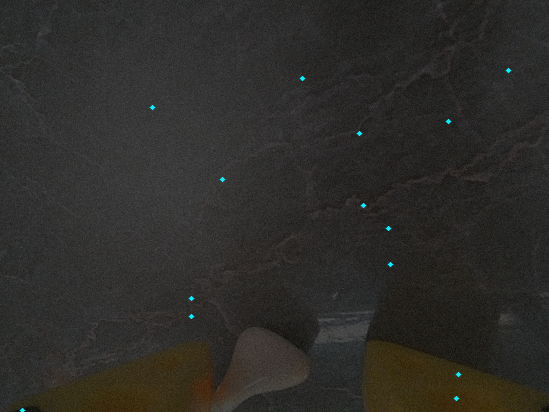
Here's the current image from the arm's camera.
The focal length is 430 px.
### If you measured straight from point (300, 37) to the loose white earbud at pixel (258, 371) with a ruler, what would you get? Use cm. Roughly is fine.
7 centimeters

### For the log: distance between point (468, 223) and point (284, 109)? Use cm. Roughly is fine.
4 centimeters

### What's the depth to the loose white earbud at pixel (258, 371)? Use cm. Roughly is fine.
9 centimeters

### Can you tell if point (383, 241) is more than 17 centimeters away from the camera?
no

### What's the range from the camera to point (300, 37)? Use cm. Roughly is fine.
7 centimeters

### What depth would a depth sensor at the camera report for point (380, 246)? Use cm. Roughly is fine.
8 centimeters

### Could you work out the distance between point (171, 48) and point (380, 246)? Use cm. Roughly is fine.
5 centimeters

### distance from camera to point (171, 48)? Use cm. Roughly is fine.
8 centimeters

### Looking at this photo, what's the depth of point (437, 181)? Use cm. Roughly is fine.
7 centimeters

